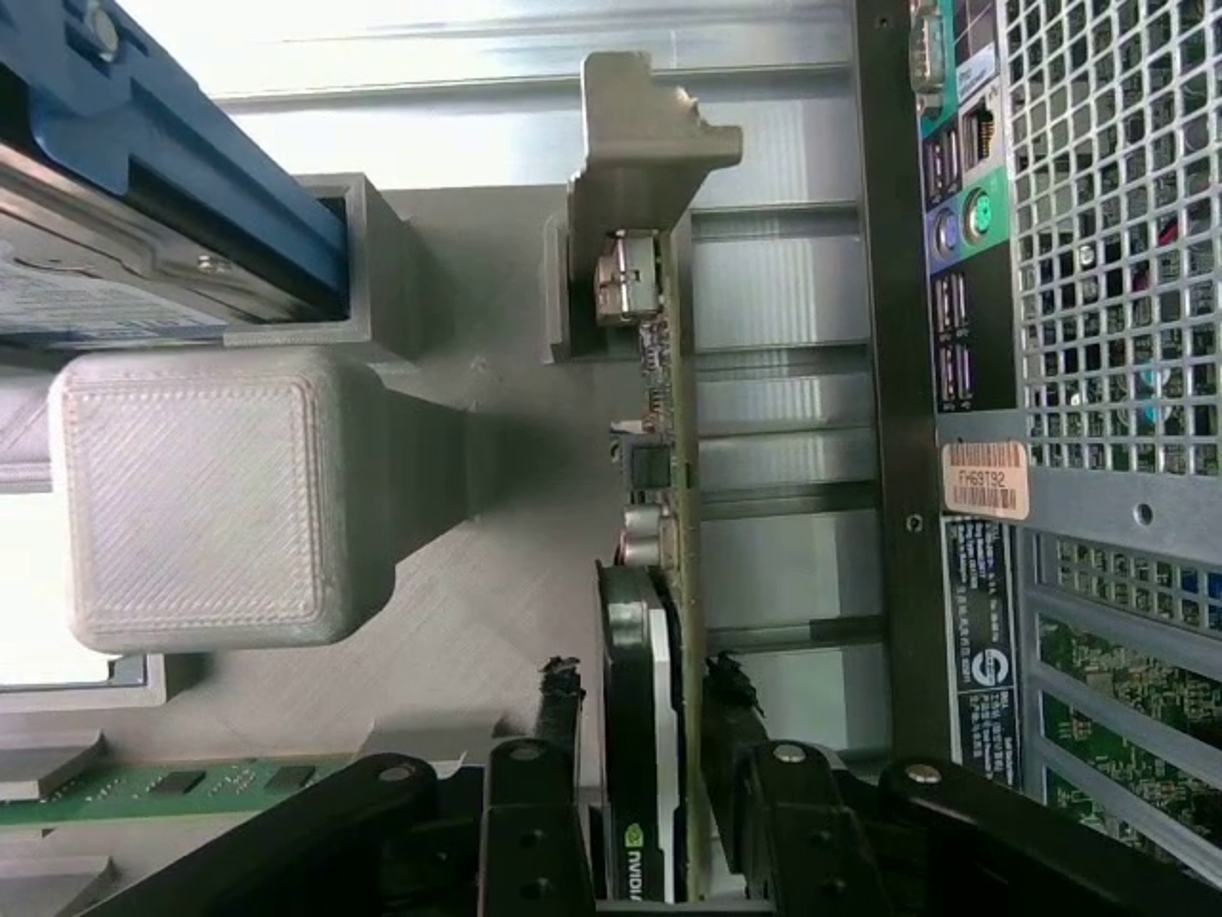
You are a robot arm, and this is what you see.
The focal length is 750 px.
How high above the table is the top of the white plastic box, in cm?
It reaches 14.2 cm.
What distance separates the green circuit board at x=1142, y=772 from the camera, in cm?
Its depth is about 20.3 cm.
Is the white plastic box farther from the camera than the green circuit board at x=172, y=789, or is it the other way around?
The green circuit board, I'd say.
